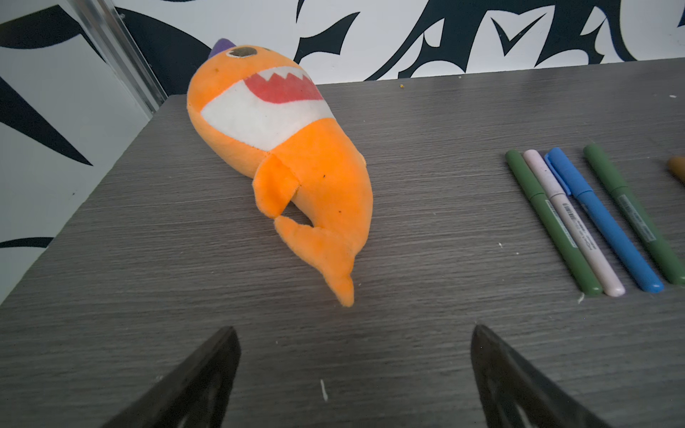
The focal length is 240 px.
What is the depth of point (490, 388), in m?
0.08
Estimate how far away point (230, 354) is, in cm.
9.2
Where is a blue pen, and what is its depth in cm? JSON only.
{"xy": [574, 184], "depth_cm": 21.7}
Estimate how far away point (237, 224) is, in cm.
21.7
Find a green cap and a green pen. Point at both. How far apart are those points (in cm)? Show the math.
Green cap: pixel (607, 173), depth ≈ 22.4 cm
Green pen: pixel (529, 183), depth ≈ 22.2 cm
Difference in the image plane ≈ 7.7 cm
Depth difference = 22.4 − 22.2 = 0.2 cm
Total distance = √(difference in the image plane² + depth difference²) = √(7.7² + 0.2²) = 7.7 cm
